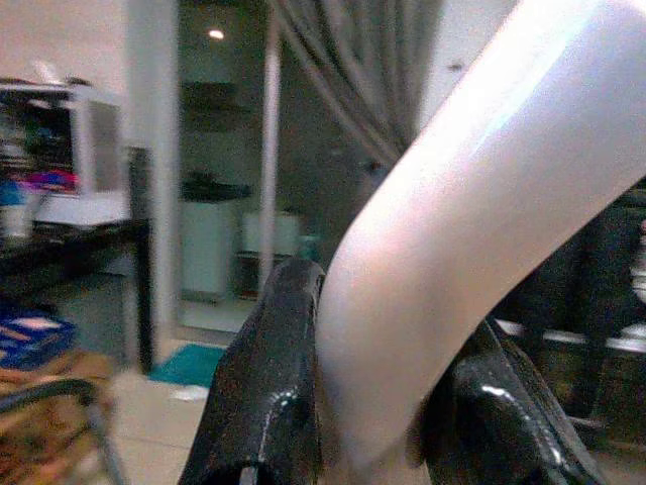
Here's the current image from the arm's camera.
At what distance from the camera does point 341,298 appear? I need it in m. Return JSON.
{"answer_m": 0.061}
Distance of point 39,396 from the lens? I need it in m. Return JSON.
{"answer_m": 0.808}
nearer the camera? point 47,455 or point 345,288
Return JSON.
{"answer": "point 345,288"}
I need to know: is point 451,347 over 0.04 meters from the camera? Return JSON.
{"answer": true}
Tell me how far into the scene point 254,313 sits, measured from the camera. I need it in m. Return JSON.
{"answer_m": 0.070}
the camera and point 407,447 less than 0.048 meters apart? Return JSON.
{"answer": false}
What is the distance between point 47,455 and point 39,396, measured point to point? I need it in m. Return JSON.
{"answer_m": 0.155}
